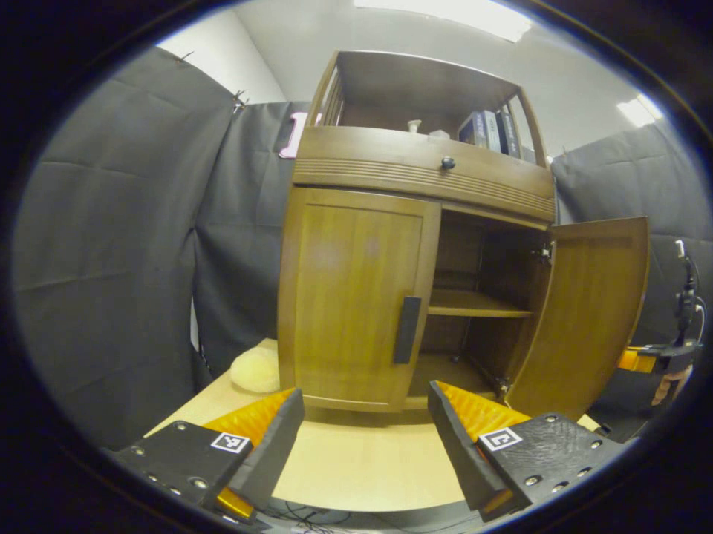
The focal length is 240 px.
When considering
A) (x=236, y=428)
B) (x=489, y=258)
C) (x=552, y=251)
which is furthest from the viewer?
(x=489, y=258)

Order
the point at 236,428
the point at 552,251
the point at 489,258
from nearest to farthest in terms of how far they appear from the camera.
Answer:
1. the point at 236,428
2. the point at 552,251
3. the point at 489,258

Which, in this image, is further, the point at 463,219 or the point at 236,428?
the point at 463,219

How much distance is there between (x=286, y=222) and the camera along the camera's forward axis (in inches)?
17.27

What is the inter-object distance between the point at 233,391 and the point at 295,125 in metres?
1.31

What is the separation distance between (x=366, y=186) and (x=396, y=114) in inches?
23.97

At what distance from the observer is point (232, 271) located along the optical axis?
99.3 centimetres

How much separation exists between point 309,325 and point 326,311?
5.1 cm

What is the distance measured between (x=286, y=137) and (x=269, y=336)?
1.10 m

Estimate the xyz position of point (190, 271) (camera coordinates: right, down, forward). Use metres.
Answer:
(-0.768, 0.017, 0.905)

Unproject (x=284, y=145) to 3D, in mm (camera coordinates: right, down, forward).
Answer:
(-349, -666, 972)

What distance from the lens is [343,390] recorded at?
0.48m

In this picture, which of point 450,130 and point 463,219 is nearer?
point 463,219

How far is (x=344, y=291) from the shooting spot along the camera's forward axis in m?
0.45

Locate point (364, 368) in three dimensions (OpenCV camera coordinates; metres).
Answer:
(0.016, 0.249, 0.468)

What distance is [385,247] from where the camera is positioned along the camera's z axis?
0.44 meters

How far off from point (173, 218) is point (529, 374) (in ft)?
4.44

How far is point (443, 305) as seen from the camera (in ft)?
1.60

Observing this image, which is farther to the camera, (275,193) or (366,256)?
(275,193)

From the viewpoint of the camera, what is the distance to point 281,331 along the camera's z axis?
46.5cm

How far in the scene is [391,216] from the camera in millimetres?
433

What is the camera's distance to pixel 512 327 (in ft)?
1.72

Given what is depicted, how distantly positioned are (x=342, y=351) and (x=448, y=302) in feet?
0.92
